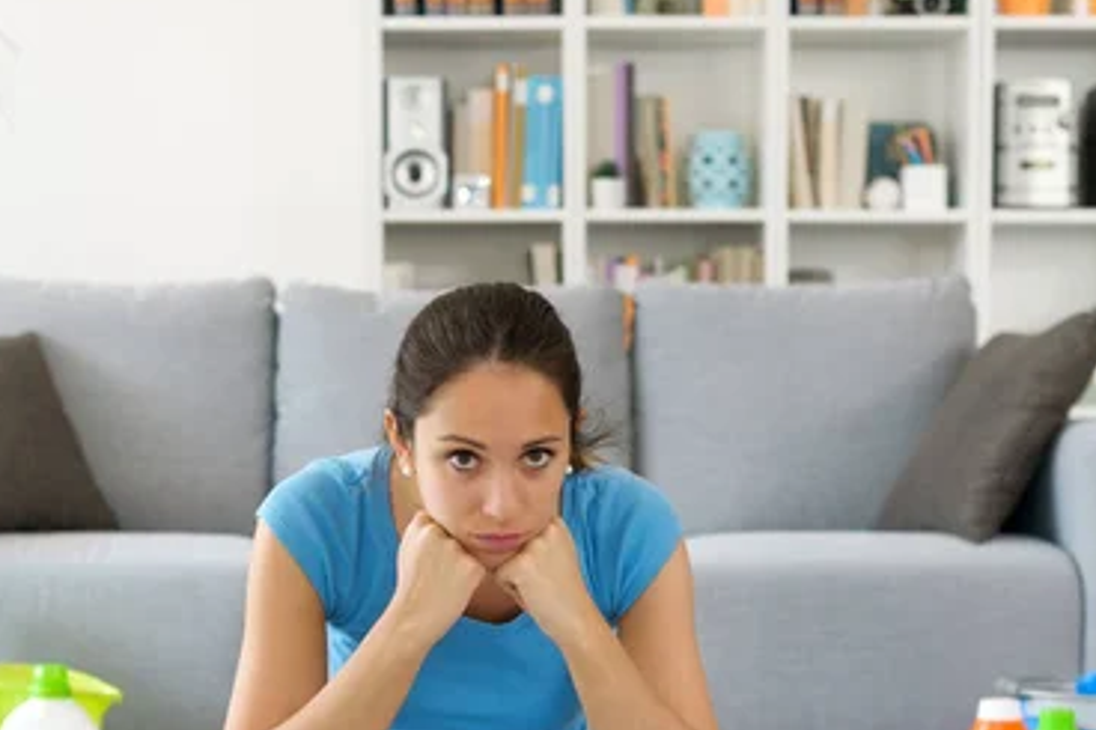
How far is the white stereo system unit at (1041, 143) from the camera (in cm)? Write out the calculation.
Endpoints: (1036, 78), (1035, 209)
Actual span ≈ 30.3 cm
Span in the image = √((1036 - 1035)² + (209 - 78)²) = 131 px
Focal length ≈ 2210 px
Depth = focal length × actual span / span in the image = 2210 × 30.3 / 131 = 511.2 cm
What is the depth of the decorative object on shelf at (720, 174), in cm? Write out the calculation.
Endpoints: (719, 129), (719, 210)
Actual span ≈ 18.7 cm
Span in the image = 210 - 129 = 81 px
Depth = focal length × actual span / span in the image = 2210 × 18.7 / 81 = 510.2 cm
